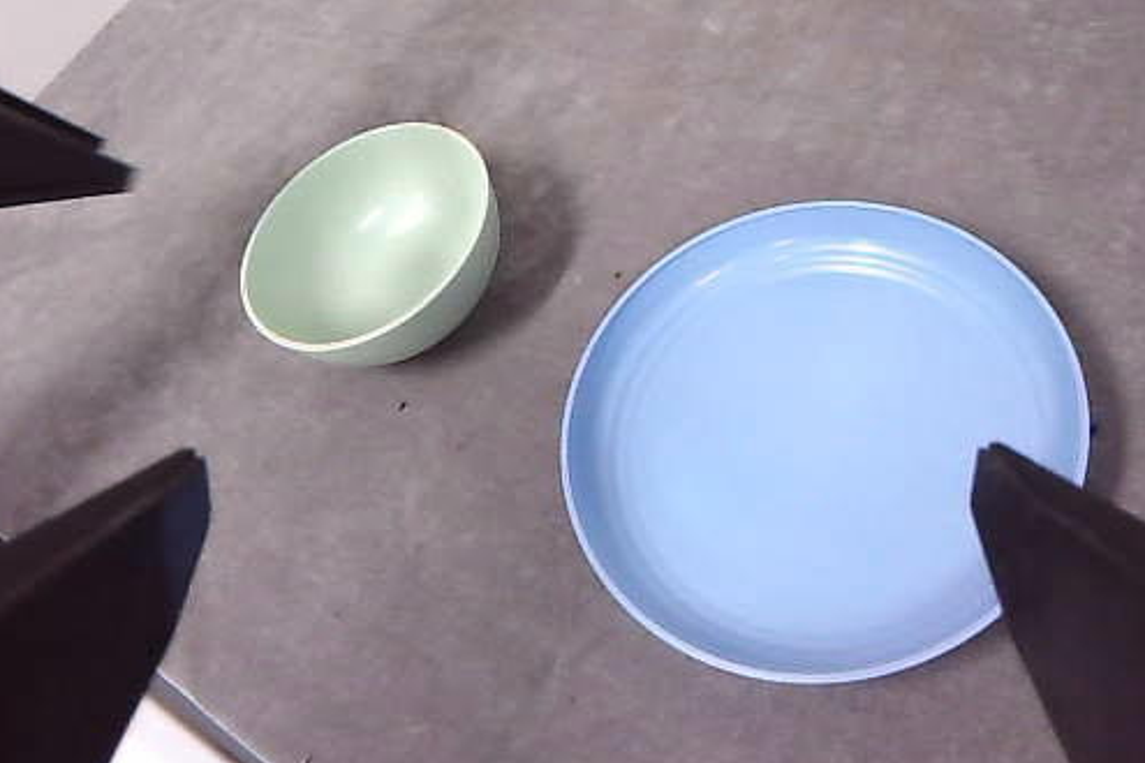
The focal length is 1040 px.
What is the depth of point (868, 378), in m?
0.42
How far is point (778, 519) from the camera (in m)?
0.40
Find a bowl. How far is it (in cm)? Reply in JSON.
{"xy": [368, 246], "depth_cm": 57.8}
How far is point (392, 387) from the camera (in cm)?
51.5
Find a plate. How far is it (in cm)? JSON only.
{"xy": [826, 433], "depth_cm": 41.6}
